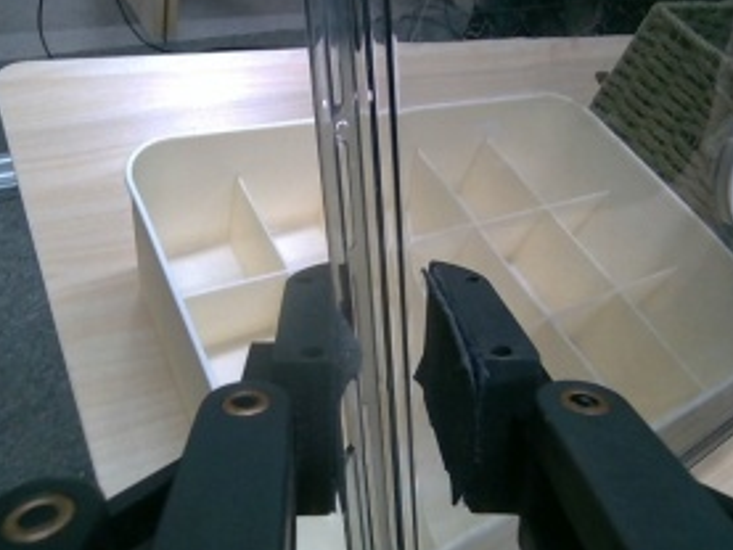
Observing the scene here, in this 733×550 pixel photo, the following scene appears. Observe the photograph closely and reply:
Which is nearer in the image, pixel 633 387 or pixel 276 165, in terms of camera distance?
pixel 276 165

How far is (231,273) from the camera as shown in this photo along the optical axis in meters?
0.305

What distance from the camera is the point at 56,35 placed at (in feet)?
4.501

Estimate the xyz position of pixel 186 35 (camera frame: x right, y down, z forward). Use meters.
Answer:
(-0.481, -0.640, 1.493)

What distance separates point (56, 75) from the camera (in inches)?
14.28

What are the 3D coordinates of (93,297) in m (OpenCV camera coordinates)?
(-0.136, 0.011, 0.275)

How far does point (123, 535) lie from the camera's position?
62 millimetres

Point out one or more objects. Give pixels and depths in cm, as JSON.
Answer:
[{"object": "box", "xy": [218, 241], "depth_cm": 31.0}]

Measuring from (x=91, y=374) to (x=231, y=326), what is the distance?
0.218 feet

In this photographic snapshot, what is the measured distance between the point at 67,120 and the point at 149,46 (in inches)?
50.25

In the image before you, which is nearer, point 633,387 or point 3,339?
point 633,387

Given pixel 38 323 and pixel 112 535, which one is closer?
pixel 112 535

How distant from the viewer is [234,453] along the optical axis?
6.1 centimetres

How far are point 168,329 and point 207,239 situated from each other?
0.079 m

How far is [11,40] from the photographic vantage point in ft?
4.310

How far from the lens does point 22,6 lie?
1309mm

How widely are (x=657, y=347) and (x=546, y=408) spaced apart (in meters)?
0.269

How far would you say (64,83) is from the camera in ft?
1.183
